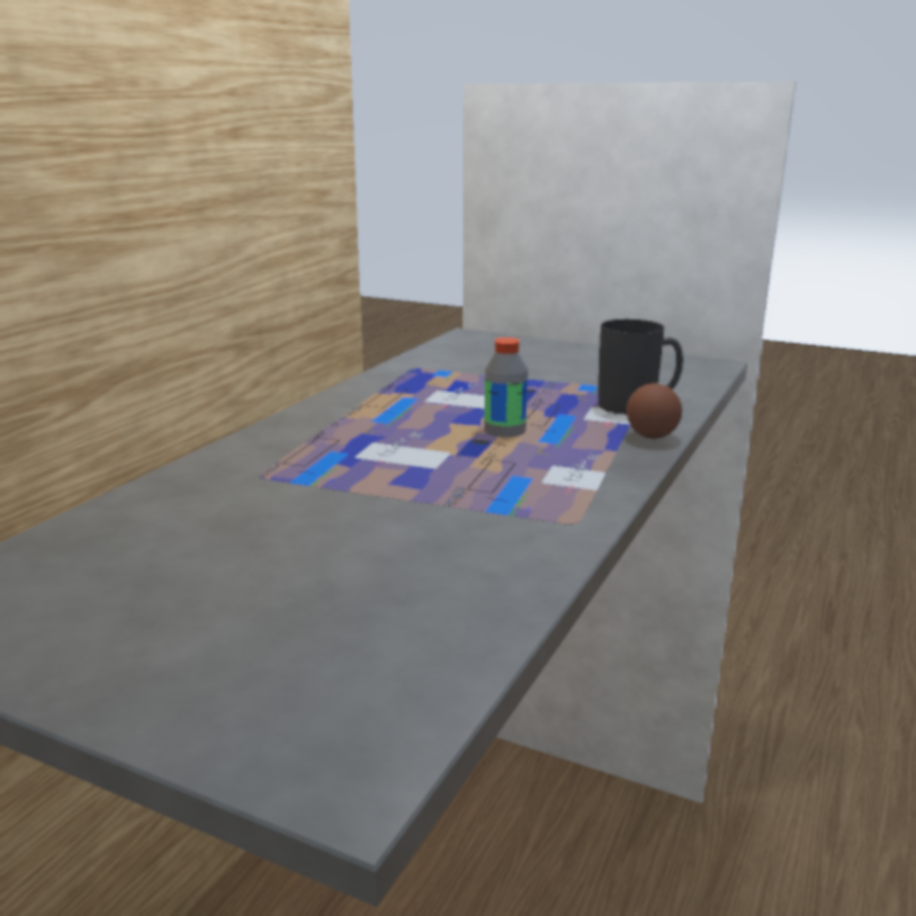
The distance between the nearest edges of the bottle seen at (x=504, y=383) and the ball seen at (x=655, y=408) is 12.1cm.
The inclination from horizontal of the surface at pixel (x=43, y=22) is 90°.
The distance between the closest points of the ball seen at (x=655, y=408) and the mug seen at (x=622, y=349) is 4.8cm.
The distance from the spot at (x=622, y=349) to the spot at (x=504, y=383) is 17.7cm.
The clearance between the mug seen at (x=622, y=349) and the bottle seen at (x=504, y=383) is 12.6cm.
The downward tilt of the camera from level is 22°.
